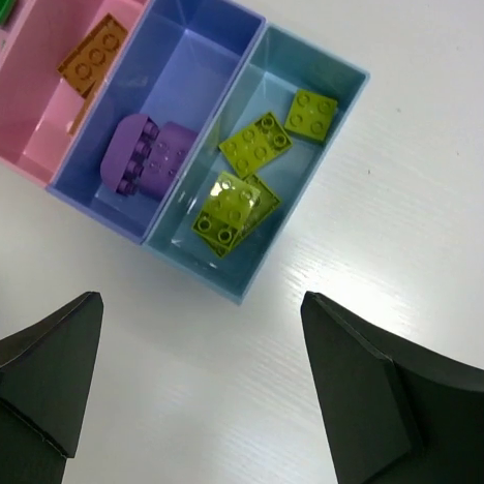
Which side of the orange-brown brick located at (85, 67), right or left from the camera's view, can a gripper come in from sideways with no risk of bumping the lime brick located at (310, 116)? Format: JSON
=> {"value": "left"}
If a tool sweeps the orange-brown brick located at (85, 67) leftward in the camera image, does the orange-brown brick located at (85, 67) get closer to the lime brick located at (310, 116)? Format: JSON
=> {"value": "no"}
